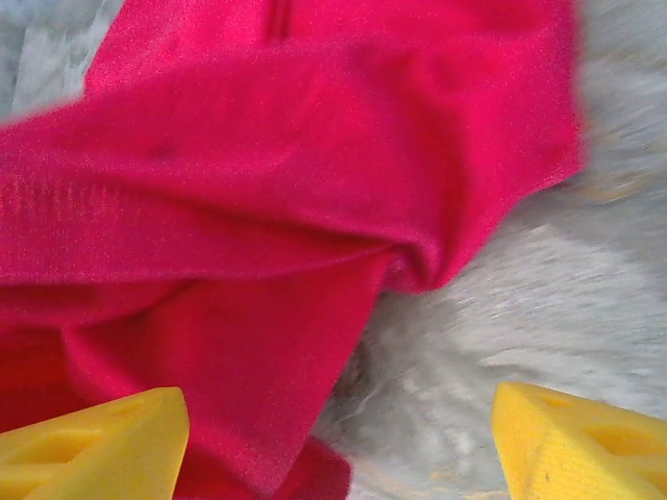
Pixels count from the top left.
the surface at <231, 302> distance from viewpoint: 15.4 centimeters
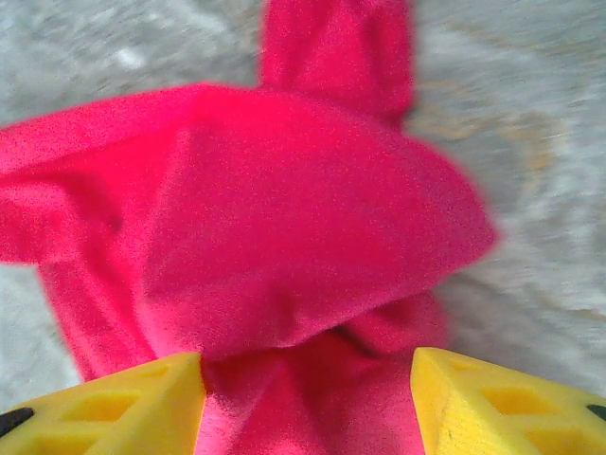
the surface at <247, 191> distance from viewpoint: 18.1 centimeters
